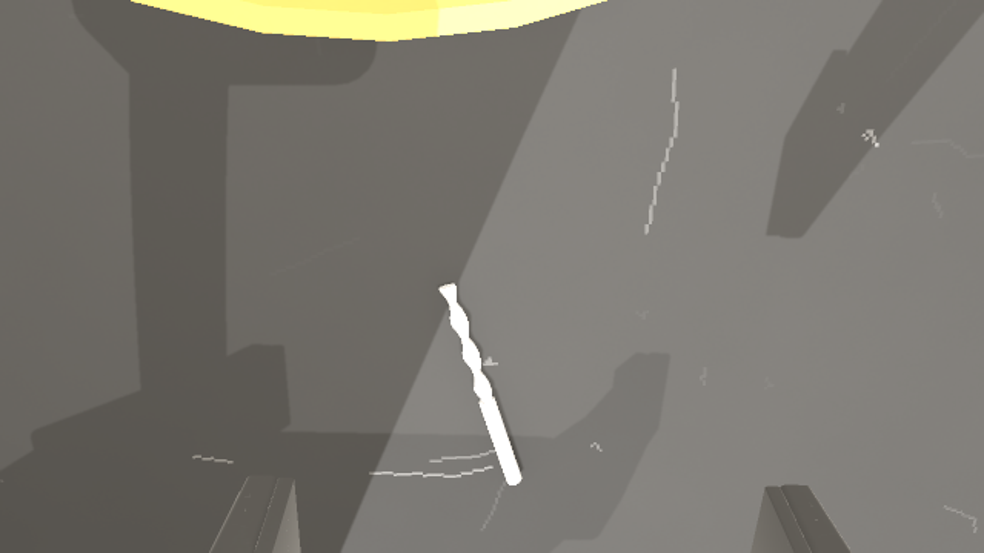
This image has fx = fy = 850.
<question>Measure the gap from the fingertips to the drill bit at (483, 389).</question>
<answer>The gap is 5.5 centimeters.</answer>
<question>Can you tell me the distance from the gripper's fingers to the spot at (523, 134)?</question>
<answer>The spot at (523, 134) is 7.3 centimeters away.</answer>
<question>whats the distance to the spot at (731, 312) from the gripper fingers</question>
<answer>Roughly 7.3 centimeters.</answer>
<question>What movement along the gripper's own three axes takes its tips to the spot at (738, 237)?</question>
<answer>Move the gripper 4.5 centimeters to the right, 2.7 centimeters up and 5.5 centimeters forward.</answer>
